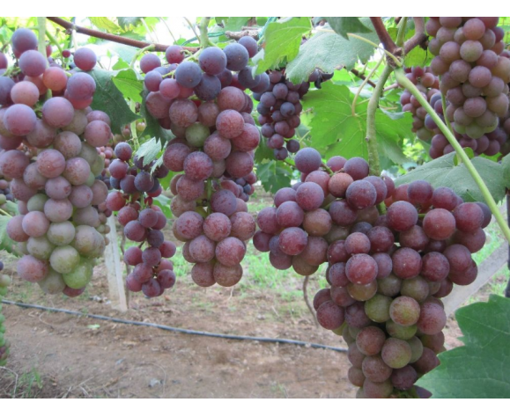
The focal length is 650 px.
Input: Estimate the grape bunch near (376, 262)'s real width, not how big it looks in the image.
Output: 17.1 cm.
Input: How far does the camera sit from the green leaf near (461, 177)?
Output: 53.1 cm.
